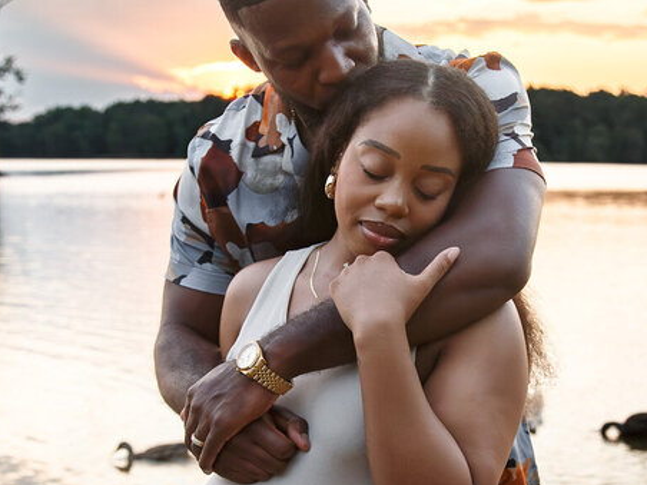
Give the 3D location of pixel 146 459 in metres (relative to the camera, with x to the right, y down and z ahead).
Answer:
(-1.40, 1.74, 8.49)

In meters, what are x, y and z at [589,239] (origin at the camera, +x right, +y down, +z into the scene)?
(7.40, -0.08, 29.22)

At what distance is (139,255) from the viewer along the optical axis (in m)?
24.4

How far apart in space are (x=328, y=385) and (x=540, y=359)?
715mm

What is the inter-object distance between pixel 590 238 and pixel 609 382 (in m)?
18.7

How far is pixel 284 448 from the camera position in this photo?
177 cm

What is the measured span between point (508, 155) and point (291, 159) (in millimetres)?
497

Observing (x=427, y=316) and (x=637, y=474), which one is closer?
(x=427, y=316)

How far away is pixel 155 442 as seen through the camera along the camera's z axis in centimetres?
910

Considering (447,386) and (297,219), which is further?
(297,219)

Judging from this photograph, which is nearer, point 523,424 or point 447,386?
point 447,386

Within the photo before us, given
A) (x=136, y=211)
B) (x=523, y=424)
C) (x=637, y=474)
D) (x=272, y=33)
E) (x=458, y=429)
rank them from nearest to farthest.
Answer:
(x=458, y=429)
(x=272, y=33)
(x=523, y=424)
(x=637, y=474)
(x=136, y=211)

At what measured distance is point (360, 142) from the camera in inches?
73.9

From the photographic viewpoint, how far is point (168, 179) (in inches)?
2960

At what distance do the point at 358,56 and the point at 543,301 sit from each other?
16219mm

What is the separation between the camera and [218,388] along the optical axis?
1.82m

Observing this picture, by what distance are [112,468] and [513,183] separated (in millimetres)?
6941

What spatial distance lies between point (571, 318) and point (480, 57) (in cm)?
1432

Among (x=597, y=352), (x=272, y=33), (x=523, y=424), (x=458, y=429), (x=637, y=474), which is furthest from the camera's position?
(x=597, y=352)

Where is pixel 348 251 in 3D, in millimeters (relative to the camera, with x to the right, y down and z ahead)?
(48, 17, 1947)

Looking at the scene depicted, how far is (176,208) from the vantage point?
2.48 meters

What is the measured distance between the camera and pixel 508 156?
6.73 ft

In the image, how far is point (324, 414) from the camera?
1.79 metres
